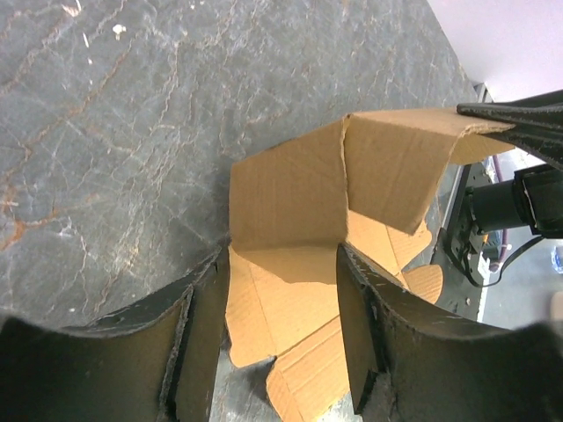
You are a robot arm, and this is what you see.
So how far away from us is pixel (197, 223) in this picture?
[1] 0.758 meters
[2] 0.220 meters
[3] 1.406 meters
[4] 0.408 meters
2
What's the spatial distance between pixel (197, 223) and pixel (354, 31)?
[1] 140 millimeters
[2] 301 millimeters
2
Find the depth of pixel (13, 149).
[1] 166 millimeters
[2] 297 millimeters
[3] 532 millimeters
1
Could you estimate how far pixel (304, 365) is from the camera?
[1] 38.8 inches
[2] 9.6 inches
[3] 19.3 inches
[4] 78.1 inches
2
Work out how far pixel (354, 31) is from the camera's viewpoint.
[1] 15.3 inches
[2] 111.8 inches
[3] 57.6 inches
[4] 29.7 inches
1
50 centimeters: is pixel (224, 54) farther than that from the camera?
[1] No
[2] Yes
1
